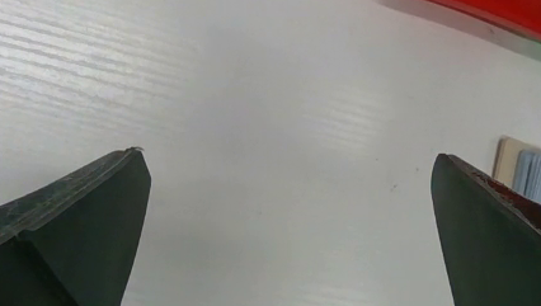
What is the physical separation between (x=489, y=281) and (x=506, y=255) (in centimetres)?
1.1

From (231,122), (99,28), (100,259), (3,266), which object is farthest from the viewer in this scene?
(231,122)

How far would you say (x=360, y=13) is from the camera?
0.288 meters

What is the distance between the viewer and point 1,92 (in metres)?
0.221

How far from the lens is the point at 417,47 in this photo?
0.306 m

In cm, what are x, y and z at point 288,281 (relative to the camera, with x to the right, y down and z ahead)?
(1.0, 6.2, 27.7)

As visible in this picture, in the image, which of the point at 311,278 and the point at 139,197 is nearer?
the point at 139,197

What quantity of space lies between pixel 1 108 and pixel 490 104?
0.265 m

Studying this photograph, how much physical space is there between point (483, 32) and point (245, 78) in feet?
0.527

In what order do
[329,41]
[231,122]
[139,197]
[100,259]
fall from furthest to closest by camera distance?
[329,41], [231,122], [139,197], [100,259]

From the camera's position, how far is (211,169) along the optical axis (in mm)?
258

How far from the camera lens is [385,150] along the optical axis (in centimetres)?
29.8

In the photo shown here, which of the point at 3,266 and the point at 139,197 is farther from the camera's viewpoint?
the point at 139,197

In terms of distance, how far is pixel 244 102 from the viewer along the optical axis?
264 mm

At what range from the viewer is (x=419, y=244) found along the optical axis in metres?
0.310

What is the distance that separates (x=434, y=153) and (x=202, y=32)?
0.493ft

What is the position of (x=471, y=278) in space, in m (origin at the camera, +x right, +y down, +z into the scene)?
(0.041, 0.025, 0.112)

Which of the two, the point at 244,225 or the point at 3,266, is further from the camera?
the point at 244,225

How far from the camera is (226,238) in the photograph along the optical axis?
0.263 m

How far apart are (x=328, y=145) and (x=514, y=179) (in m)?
0.134

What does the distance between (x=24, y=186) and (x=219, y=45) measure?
0.334 feet

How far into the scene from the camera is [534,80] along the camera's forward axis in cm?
34.6

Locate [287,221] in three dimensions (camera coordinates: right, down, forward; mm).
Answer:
(9, 33, 276)
